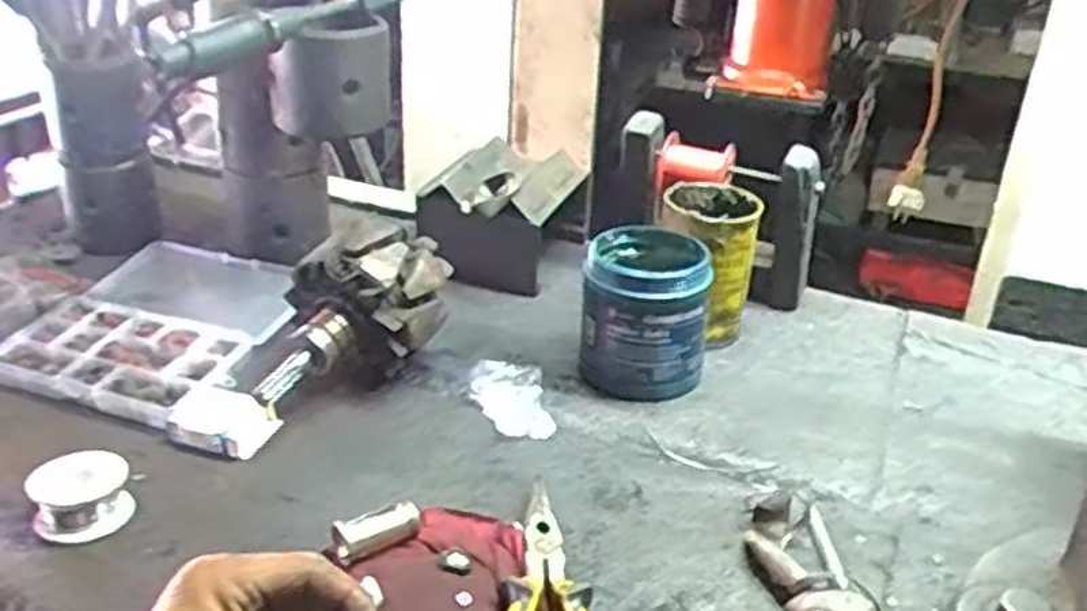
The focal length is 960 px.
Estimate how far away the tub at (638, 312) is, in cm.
71.2
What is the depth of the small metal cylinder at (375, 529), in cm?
55.0
